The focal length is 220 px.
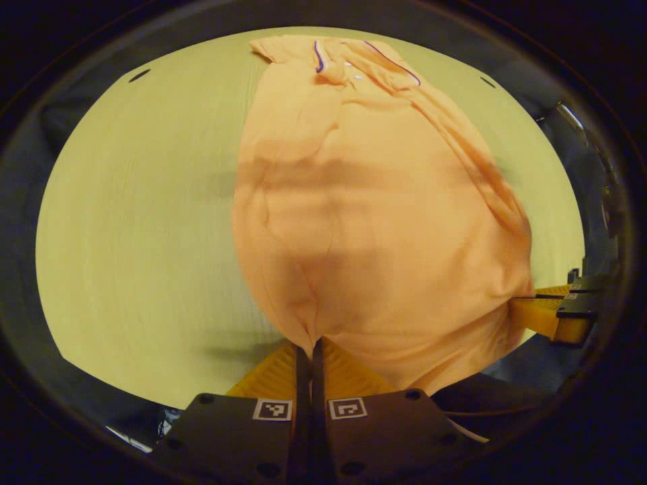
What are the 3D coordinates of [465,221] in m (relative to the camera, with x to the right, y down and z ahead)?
(0.121, -0.020, 0.154)

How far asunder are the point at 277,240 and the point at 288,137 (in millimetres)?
83

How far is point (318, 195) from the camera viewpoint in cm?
13.9

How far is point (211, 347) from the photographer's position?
0.446 feet

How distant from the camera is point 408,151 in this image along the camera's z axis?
15.0cm

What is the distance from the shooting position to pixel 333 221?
0.454 feet

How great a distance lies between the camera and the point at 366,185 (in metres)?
0.14

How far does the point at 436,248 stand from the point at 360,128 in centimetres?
11.9

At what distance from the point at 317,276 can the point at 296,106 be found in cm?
14.9

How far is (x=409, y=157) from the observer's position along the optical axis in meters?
0.15

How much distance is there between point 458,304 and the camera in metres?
0.15

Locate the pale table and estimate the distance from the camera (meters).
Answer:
[146,236], 0.133 meters

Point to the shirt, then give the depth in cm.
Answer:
(375,221), 14.2 cm

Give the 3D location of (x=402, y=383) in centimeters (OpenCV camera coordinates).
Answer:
(7.3, 14.2, 14.4)

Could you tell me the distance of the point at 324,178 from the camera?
13.9 centimetres

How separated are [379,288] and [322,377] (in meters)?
0.08
